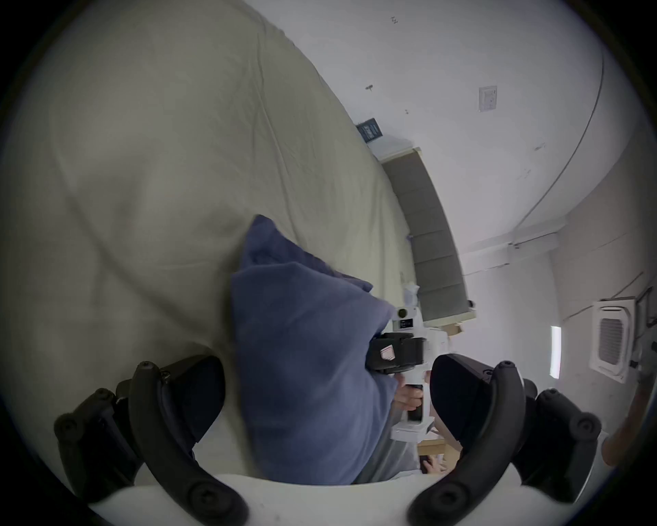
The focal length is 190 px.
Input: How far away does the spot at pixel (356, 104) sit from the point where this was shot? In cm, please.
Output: roughly 92.3 cm
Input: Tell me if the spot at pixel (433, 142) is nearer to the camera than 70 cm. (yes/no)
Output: no
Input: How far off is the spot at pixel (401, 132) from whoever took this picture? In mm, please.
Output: roughly 1107 mm
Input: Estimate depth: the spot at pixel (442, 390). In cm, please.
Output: roughly 6.7 cm
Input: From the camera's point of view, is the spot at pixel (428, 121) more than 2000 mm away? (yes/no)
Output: no
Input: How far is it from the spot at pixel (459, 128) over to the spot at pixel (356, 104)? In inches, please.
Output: roughly 32.2 in
